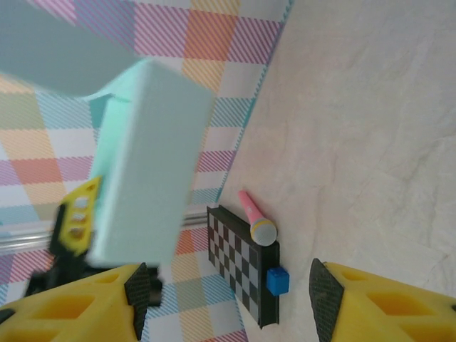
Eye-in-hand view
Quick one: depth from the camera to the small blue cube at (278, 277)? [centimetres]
That's 52.7 centimetres.

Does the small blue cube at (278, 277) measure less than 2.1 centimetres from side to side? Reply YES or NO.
NO

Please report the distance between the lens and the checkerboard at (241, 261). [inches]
I'd say 25.7 inches.

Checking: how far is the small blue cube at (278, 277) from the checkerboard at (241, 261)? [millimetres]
Approximately 141 millimetres.

